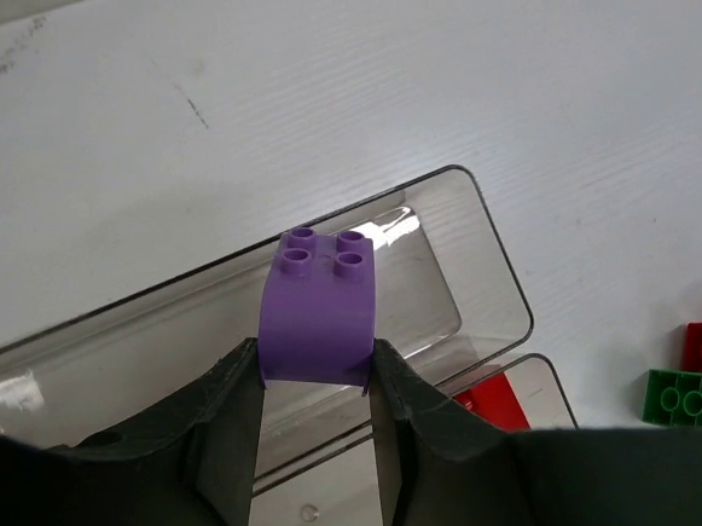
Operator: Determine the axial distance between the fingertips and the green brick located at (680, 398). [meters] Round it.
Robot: 0.03 m forward.
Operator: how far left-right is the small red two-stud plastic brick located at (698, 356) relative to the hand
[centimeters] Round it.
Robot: My estimate is 22 cm to the right.
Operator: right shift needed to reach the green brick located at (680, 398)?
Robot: Yes
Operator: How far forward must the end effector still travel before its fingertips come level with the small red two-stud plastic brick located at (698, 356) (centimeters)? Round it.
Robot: Around 6 cm forward.
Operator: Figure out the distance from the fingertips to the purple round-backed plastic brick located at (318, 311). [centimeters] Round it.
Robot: About 2 cm.
